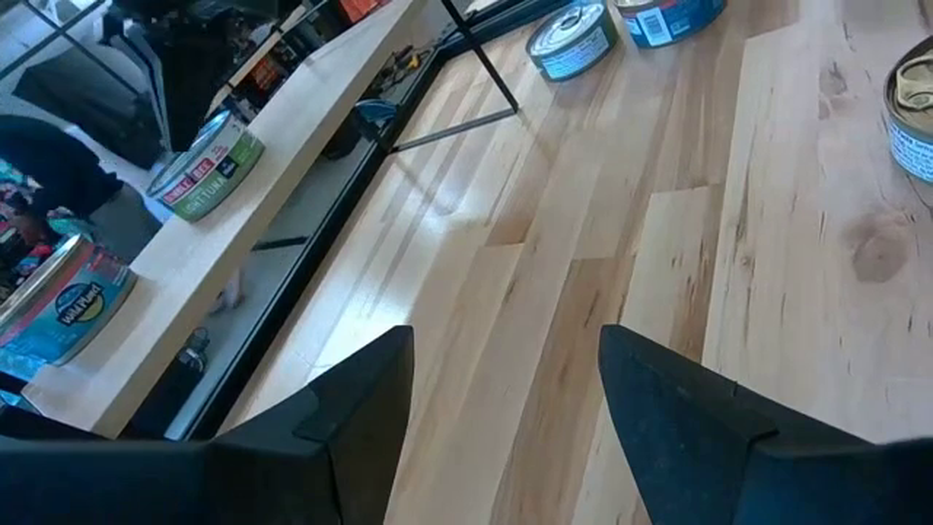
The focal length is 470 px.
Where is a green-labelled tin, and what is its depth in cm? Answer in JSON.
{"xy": [201, 175], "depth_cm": 34.0}
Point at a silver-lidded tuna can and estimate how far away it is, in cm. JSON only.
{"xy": [575, 38], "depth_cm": 42.9}
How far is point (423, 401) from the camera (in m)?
0.31
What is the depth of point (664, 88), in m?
0.36
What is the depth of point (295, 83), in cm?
46.4
